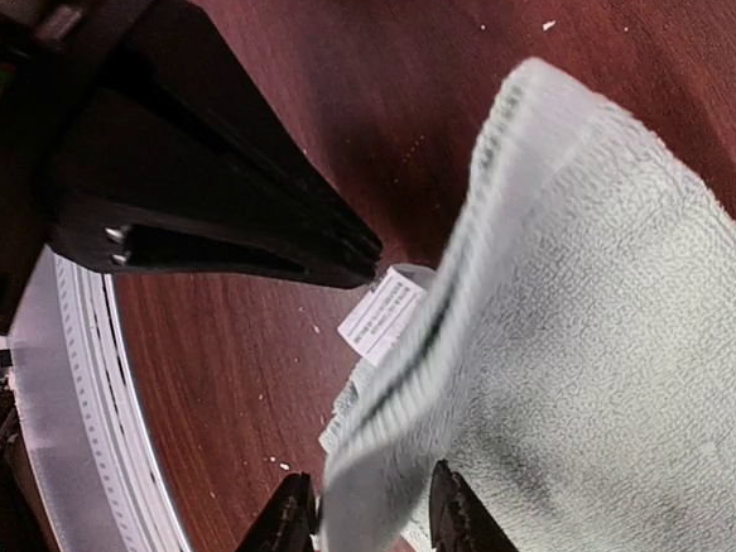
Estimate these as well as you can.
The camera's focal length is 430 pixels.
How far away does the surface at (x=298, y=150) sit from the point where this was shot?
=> Roughly 3.5 in.
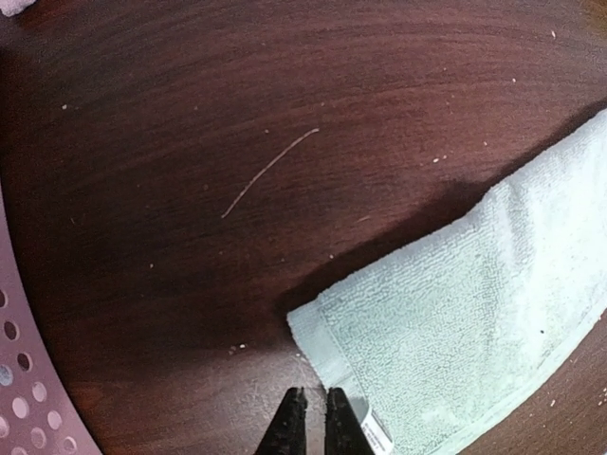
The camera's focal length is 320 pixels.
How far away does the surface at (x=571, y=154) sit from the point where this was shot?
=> Roughly 5.7 in.
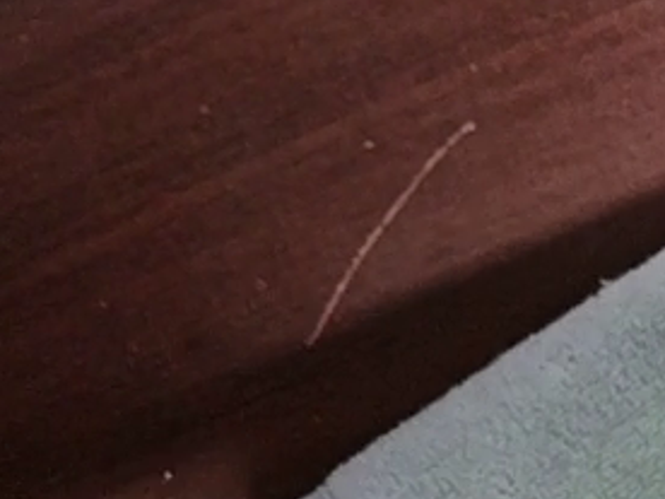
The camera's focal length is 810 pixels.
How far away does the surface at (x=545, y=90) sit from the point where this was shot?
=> Roughly 6.4 in.
